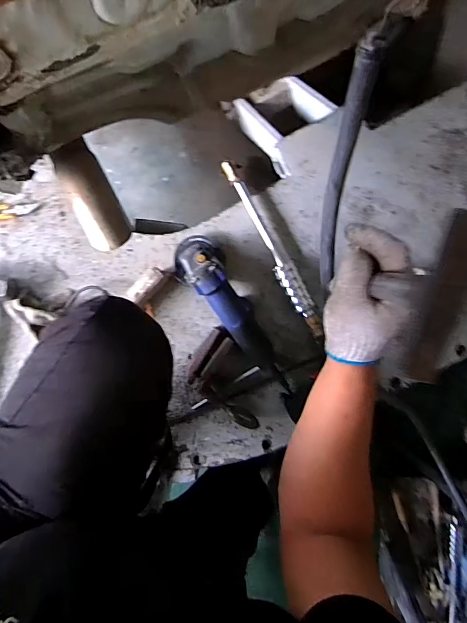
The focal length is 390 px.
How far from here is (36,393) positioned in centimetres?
41.2

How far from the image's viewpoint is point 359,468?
0.434 meters

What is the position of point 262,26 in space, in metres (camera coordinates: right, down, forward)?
(0.028, -0.281, 0.385)

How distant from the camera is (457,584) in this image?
119.2 cm

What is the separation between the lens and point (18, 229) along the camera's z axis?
2.677 ft

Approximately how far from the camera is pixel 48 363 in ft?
1.372

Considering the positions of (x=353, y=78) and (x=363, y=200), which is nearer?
(x=353, y=78)

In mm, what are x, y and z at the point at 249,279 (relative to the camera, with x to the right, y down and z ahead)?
(32, -66, 811)

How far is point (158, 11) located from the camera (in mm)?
239

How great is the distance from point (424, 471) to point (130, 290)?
3.508ft

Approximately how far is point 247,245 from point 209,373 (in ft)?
0.892

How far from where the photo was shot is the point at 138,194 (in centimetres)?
129.2

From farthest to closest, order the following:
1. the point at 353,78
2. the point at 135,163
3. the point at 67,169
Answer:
1. the point at 135,163
2. the point at 67,169
3. the point at 353,78

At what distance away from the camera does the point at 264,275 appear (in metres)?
0.797

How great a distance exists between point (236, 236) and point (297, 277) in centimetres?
15.0

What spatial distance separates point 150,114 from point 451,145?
0.660 metres

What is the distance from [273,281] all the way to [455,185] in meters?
0.407

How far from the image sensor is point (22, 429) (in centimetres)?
40.9

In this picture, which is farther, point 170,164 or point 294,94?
point 170,164

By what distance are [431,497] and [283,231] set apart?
3.280 ft

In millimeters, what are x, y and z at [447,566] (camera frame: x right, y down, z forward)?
(660, 785, 1205)

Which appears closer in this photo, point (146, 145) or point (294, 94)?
point (294, 94)

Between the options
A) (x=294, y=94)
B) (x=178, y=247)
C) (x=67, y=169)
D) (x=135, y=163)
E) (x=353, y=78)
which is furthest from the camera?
(x=135, y=163)
